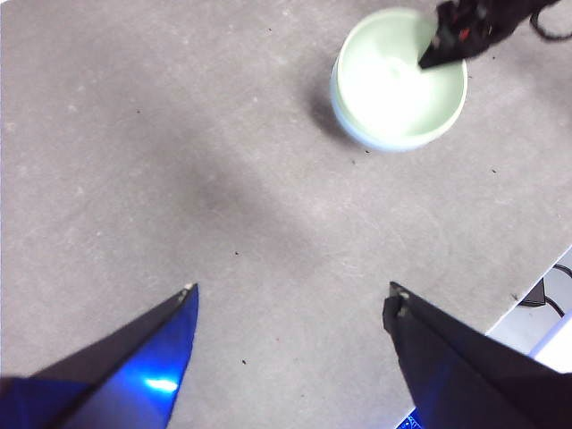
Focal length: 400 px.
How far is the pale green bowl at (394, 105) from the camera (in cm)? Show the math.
Physical span ≈ 15.1 cm
Edges: (355, 28), (436, 138)
Span in the image = sqrt((436 - 355)^2 + (138 - 28)^2) = 137 px
Distance from the camera = focal length * physical span / span in the image = 400 * 15.1 / 137 = 44.1 cm
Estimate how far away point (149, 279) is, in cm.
47.3
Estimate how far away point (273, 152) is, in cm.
53.5
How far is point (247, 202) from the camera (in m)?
0.510
